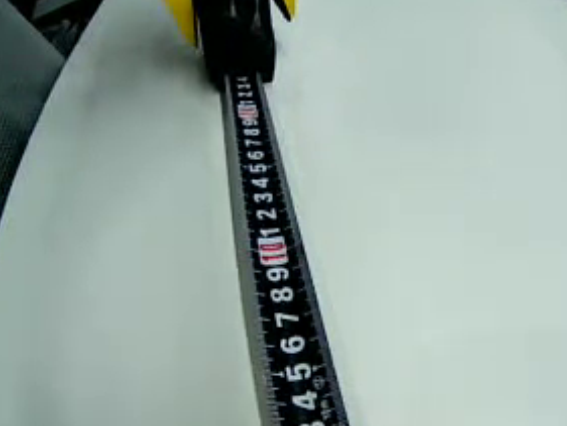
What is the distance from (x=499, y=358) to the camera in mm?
131

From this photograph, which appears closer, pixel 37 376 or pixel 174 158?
pixel 37 376

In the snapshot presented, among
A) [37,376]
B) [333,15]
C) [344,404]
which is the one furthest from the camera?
[333,15]

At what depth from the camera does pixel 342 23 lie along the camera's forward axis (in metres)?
0.323

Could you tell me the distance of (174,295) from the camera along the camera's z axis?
0.168 meters

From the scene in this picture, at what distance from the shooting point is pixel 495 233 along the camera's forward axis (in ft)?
0.552

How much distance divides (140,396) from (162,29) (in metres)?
0.337

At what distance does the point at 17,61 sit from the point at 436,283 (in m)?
0.381

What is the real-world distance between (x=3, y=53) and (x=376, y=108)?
12.50 inches

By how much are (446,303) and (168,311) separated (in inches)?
4.26

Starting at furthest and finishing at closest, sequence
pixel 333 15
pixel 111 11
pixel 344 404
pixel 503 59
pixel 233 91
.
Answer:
pixel 111 11 > pixel 333 15 > pixel 503 59 > pixel 233 91 > pixel 344 404

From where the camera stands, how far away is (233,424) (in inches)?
5.11

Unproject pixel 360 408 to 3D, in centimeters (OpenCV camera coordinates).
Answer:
(2.5, 6.4, 12.8)

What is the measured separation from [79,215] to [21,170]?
8.8 cm

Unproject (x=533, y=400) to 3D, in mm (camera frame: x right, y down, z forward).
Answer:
(86, 62, 119)

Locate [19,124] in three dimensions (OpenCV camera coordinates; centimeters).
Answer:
(-21.8, -8.0, 30.2)

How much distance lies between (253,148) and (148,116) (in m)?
0.096

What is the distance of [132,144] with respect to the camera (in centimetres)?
24.4

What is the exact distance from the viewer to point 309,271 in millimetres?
157

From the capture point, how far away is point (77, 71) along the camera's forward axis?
341 millimetres

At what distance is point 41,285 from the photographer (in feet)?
0.598

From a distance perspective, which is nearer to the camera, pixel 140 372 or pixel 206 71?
pixel 140 372
